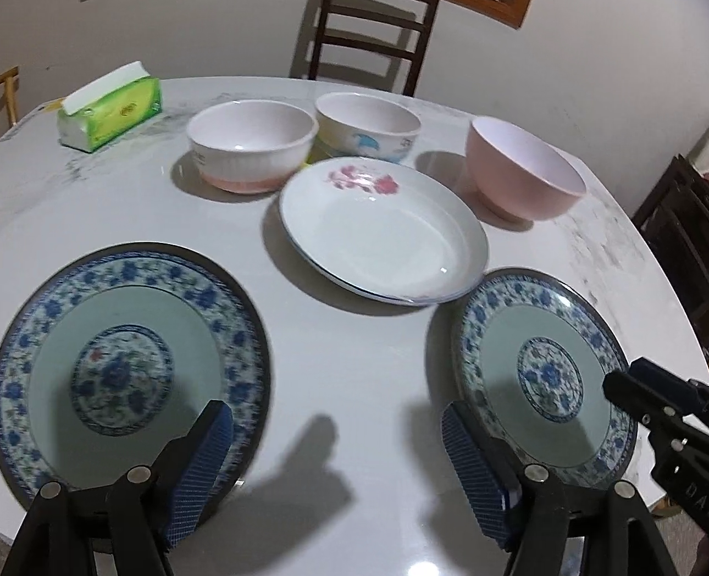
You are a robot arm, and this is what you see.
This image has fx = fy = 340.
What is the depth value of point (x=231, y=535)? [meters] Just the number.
0.129
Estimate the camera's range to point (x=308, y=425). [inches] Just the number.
7.0
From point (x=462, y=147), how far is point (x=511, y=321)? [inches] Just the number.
13.2
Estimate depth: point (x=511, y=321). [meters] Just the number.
0.250
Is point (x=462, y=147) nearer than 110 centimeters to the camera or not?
Yes.
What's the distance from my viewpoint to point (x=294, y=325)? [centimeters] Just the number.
21.7
